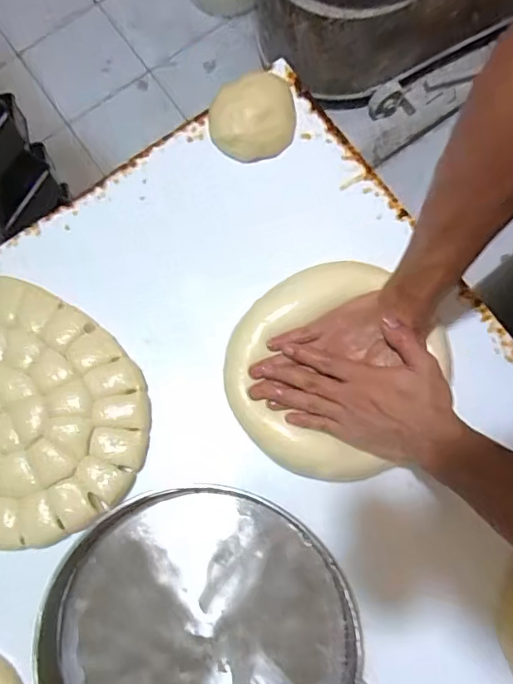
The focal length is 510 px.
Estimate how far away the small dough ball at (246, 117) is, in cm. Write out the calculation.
Edge pixels: (252, 72), (252, 163)
True span ≈ 11.0 cm
Span in pixels = 163 − 72 = 91 px
Depth = focal length × true span ÷ span in pixels = 510 × 11.0 ÷ 91 = 61.6 cm
